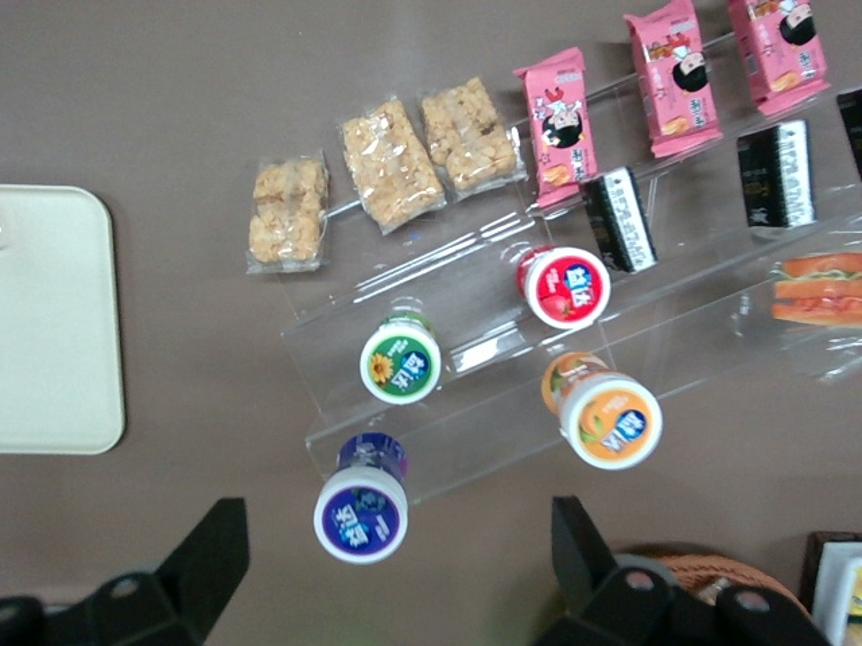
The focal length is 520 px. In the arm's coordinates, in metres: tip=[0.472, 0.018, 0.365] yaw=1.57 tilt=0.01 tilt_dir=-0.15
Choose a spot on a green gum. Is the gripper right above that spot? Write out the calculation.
Green gum: at (402, 365)
Going straight down, the gripper lands at: (424, 360)
Error right in the image ≈ -0.015 m
Error up in the image ≈ -0.003 m
Image right, in the arm's axes = (cos(yaw), sin(yaw)) = (cos(1.57), sin(1.57)) = (0.001, 1.000)
Image up, in the arm's axes = (-sin(yaw), cos(yaw)) = (-1.000, 0.001)
Move = error right · image right + error up · image up = -0.015 · (0.001, 1.000) + (-0.003) · (-1.000, 0.001) = (0.003, -0.015) m
Goal = tip + move = (0.472, 0.018) + (0.003, -0.015) = (0.475, 0.003) m
Length of the move = √(0.003² + (-0.015)²) = 0.015 m
Lined up (within 0.02 m)? 0.015 < 0.02, so yes
